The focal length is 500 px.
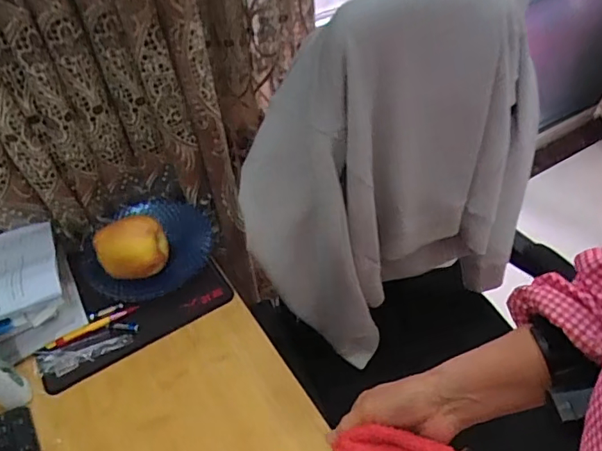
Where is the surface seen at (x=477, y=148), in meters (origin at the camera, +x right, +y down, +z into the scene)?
(0.305, -0.133, 0.857)

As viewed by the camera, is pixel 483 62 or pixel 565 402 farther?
pixel 483 62

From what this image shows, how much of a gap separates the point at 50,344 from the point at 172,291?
0.636 ft

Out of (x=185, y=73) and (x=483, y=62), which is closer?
(x=185, y=73)

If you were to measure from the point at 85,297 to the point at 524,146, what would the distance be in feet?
2.61

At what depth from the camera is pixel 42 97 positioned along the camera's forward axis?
0.72 m

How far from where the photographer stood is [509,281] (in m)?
1.10

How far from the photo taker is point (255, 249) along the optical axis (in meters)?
0.85

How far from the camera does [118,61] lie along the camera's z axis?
0.73 meters

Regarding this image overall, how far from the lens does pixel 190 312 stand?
79.0 cm

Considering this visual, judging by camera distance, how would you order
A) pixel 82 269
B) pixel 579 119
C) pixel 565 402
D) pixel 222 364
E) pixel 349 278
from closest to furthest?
pixel 565 402 → pixel 222 364 → pixel 82 269 → pixel 349 278 → pixel 579 119

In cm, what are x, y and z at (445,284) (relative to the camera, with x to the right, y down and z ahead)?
(32.2, 13.1, 111.0)

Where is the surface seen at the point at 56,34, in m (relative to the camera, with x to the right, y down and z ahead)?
(-0.327, -0.257, 0.679)

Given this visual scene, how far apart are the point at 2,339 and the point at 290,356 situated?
19.88 inches

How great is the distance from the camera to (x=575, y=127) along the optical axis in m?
2.50

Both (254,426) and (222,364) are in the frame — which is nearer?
(254,426)

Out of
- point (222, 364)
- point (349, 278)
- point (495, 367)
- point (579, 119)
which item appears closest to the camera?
point (495, 367)

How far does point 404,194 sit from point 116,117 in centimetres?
48.2

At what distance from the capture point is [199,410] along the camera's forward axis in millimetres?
683

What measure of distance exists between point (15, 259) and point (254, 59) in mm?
543

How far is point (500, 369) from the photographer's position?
418 mm

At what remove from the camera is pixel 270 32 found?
1.02 metres

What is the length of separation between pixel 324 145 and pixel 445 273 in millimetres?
512
